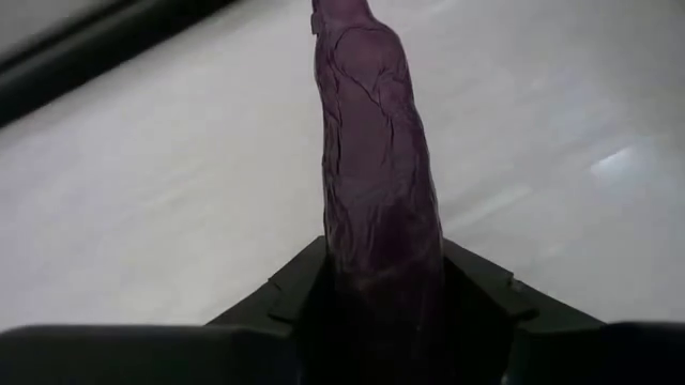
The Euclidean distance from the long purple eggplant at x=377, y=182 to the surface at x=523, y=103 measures 3.5 in.
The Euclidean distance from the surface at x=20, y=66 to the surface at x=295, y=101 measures 5.4 in.
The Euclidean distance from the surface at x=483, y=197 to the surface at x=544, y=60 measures 2.5 in.
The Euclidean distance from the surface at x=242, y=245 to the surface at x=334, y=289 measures 2.8 in.
